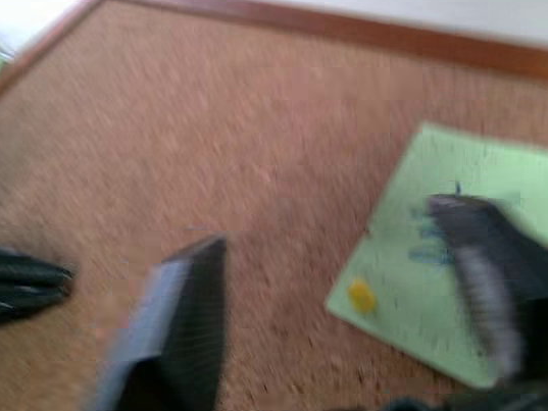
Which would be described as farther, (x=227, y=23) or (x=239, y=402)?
(x=227, y=23)

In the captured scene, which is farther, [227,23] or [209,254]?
[227,23]

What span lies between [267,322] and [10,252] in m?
0.11

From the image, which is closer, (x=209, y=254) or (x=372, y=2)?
(x=209, y=254)

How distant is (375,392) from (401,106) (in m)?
0.11

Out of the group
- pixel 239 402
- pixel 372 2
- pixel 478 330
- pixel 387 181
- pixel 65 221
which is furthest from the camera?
pixel 372 2

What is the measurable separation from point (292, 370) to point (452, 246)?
0.06 metres

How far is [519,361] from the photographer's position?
6.8 centimetres

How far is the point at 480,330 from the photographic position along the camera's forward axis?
0.252 feet

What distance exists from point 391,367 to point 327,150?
0.09m

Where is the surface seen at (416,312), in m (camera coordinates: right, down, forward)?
(0.044, 0.033, 0.122)

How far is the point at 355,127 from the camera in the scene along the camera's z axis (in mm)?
167

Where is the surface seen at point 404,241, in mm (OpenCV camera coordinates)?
(45, 12, 135)

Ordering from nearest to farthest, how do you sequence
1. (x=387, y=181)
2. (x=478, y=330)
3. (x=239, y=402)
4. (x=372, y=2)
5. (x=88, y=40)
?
(x=478, y=330) → (x=239, y=402) → (x=387, y=181) → (x=372, y=2) → (x=88, y=40)

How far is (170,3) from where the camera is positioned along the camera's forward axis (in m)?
0.26

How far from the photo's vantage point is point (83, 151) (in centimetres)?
20.5

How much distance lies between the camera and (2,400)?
0.479 ft

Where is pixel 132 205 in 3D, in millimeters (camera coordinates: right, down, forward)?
(-62, 0, 178)

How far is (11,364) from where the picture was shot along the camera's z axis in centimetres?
15.3

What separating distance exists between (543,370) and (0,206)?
0.747 ft

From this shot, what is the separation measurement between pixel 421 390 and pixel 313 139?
103 mm

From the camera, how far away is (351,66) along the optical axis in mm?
187

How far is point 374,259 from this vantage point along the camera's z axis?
5.31 inches
